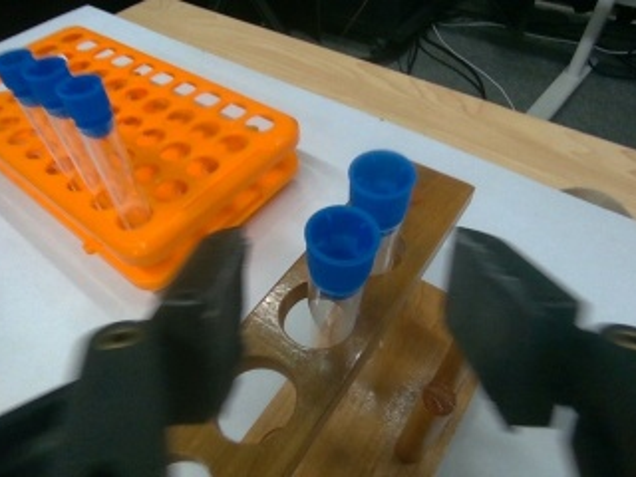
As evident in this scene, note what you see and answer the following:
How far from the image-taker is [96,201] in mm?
213

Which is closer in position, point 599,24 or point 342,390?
point 342,390

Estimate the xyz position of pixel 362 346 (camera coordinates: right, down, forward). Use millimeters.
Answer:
(12, 30, 120)

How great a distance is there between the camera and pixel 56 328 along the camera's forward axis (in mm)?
222

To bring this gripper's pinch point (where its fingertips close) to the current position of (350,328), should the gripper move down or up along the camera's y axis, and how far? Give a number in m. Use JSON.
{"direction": "down", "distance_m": 0.019}

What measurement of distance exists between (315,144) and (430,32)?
66.12 inches

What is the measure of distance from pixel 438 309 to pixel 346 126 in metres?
0.17

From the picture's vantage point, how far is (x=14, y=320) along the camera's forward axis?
0.23m

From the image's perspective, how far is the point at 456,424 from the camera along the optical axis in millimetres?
174

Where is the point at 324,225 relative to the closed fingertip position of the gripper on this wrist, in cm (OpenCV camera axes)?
(-0.3, -0.9, -1.7)

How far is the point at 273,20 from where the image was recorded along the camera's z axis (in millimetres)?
1432

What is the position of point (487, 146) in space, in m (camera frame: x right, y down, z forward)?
(0.130, -0.071, 0.334)

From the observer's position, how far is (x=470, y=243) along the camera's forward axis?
0.288 ft

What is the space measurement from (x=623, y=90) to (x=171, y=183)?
65.58 inches

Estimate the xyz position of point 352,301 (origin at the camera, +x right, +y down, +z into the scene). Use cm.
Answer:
(0.8, 1.5, 10.7)

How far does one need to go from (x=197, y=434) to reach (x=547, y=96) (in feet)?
5.10

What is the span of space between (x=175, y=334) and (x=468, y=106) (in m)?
0.36

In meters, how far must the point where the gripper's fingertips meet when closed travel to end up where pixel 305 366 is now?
0.03

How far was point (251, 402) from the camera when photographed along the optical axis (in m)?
0.20

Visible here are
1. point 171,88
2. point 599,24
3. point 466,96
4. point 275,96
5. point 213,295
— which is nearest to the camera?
point 213,295

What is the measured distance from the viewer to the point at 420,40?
169.5 cm

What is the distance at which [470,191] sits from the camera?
158 mm

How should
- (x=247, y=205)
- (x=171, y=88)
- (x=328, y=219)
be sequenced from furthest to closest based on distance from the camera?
(x=171, y=88) → (x=247, y=205) → (x=328, y=219)

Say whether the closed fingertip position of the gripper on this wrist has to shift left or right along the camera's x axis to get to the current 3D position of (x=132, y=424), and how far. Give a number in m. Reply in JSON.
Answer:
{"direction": "left", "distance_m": 0.028}

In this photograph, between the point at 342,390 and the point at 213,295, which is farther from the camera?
the point at 342,390

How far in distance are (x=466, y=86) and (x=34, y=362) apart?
1547mm

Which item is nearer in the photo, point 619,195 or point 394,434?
point 394,434
